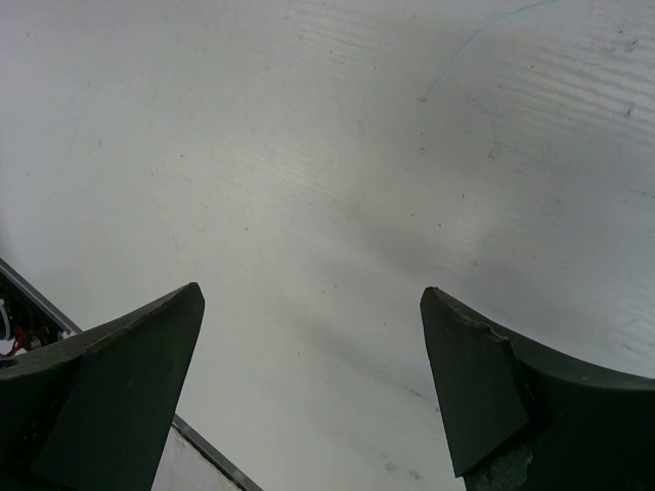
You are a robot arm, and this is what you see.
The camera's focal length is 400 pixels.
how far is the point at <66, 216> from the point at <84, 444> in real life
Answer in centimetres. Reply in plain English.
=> roughly 36.5 centimetres
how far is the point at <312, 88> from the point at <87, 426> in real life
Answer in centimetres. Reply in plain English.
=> roughly 18.0 centimetres
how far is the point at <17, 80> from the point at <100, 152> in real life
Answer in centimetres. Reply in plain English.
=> roughly 13.7 centimetres
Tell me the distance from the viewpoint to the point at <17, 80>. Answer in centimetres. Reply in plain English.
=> Looks like 36.8 centimetres.
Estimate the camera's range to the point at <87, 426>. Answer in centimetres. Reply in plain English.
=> Somewhere near 8.0 centimetres.
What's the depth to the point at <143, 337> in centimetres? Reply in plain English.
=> The depth is 10.4 centimetres.
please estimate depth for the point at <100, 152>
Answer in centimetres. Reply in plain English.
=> Roughly 32.2 centimetres.
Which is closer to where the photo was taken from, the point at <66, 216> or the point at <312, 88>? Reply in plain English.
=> Pretty sure it's the point at <312, 88>.
